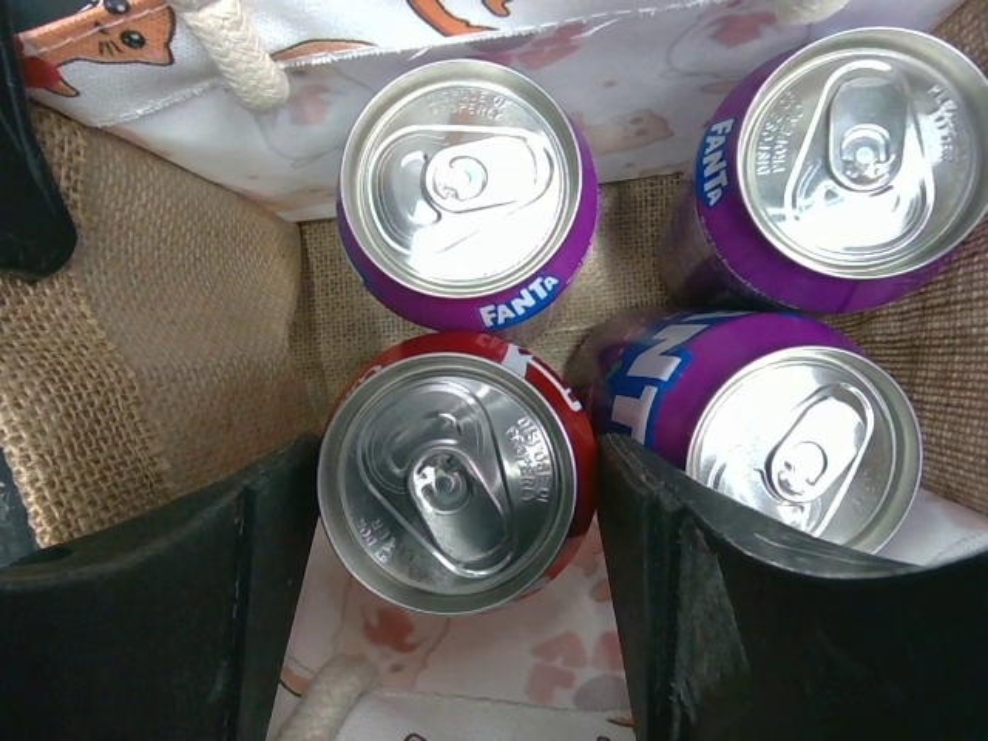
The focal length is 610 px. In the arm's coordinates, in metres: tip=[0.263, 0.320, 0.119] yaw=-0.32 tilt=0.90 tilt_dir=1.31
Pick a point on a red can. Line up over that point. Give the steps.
Red can: at (457, 459)
Going straight down, the gripper lands at: (462, 444)
Error right in the image ≈ 0.002 m
Error up in the image ≈ 0.001 m
Image right, in the arm's axes = (cos(yaw), sin(yaw)) = (cos(-0.32), sin(-0.32)) = (0.949, -0.315)
Image up, in the arm's axes = (-sin(yaw), cos(yaw)) = (0.315, 0.949)
Move = error right * image right + error up * image up = 0.002 * (0.949, -0.315) + 0.001 * (0.315, 0.949) = (0.002, 0.000) m
New position = tip + move = (0.263, 0.320) + (0.002, 0.000) = (0.265, 0.320) m
Distance to move = sqrt(0.002^2 + 0.000^2) = 0.002 m
Already lined up (within 0.02 m)? 0.002 < 0.02, so yes
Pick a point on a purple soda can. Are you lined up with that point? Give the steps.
Purple soda can: at (468, 204)
Going straight down, the gripper lands at: (462, 444)
Error right in the image ≈ 0.003 m
Error up in the image ≈ 0.054 m
Image right, in the arm's axes = (cos(yaw), sin(yaw)) = (cos(-0.32), sin(-0.32)) = (0.949, -0.315)
Image up, in the arm's axes = (-sin(yaw), cos(yaw)) = (0.315, 0.949)
Move = error right * image right + error up * image up = 0.003 * (0.949, -0.315) + 0.054 * (0.315, 0.949) = (0.020, 0.050) m
New position = tip + move = (0.263, 0.320) + (0.020, 0.050) = (0.283, 0.370) m
Distance to move = sqrt(0.020^2 + 0.050^2) = 0.054 m
Lined up (within 0.02 m)? 0.054 >= 0.02, so no
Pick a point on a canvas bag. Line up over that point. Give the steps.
Canvas bag: at (193, 331)
Going straight down, the gripper lands at: (462, 444)
Error right in the image ≈ -0.074 m
Error up in the image ≈ 0.029 m
Image right, in the arm's axes = (cos(yaw), sin(yaw)) = (cos(-0.32), sin(-0.32)) = (0.949, -0.315)
Image up, in the arm's axes = (-sin(yaw), cos(yaw)) = (0.315, 0.949)
Move = error right * image right + error up * image up = -0.074 * (0.949, -0.315) + 0.029 * (0.315, 0.949) = (-0.061, 0.051) m
New position = tip + move = (0.263, 0.320) + (-0.061, 0.051) = (0.202, 0.371) m
Distance to move = sqrt((-0.061)^2 + 0.051^2) = 0.080 m
Already lined up (within 0.02 m)? 0.080 >= 0.02, so no
